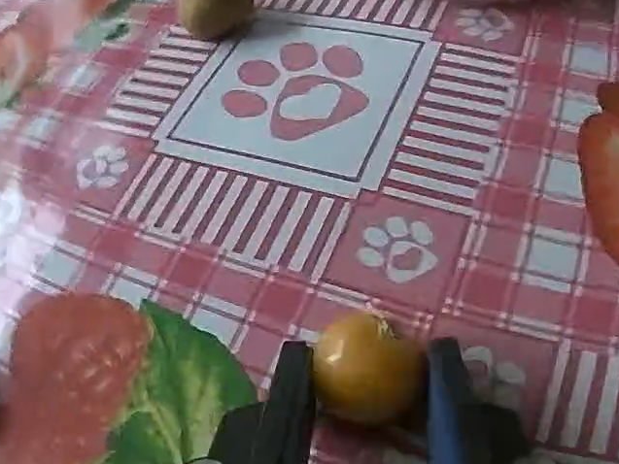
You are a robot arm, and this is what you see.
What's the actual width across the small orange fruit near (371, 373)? About 23 millimeters
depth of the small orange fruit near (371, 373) About 114 millimeters
